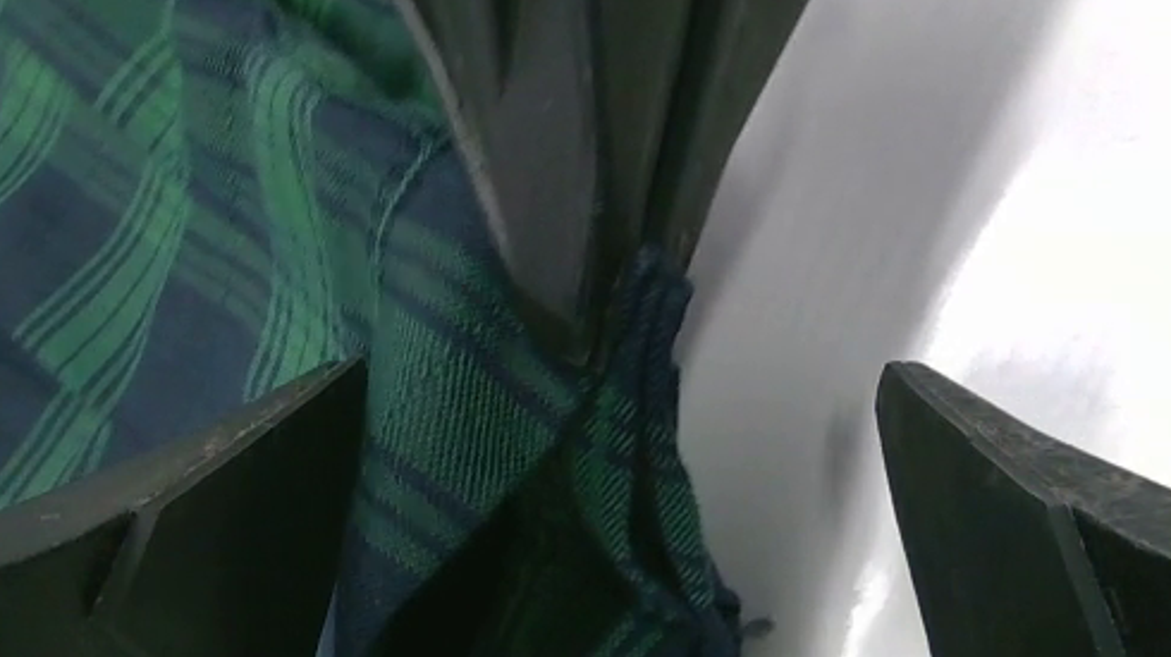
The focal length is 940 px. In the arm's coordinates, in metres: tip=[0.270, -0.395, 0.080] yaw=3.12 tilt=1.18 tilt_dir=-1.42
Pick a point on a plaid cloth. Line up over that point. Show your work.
Plaid cloth: pixel (178, 182)
Spot straight below the gripper: (622, 380)
Gap right in the image ≈ -0.121 m
Gap up in the image ≈ 0.055 m
Image right, in the arm's axes = (cos(yaw), sin(yaw)) = (cos(3.12), sin(3.12)) = (-1.000, 0.022)
Image up, in the arm's axes = (-sin(yaw), cos(yaw)) = (-0.022, -1.000)
Move = gap right × image right + gap up × image up = -0.121 × (-1.000, 0.022) + 0.055 × (-0.022, -1.000) = (0.120, -0.058) m
New position = tip + move = (0.270, -0.395) + (0.120, -0.058) = (0.390, -0.453) m
Distance to move = √(0.120² + (-0.058)²) = 0.133 m
Lined up to begin with (within 0.02 m)? 0.133 ≥ 0.02, so no
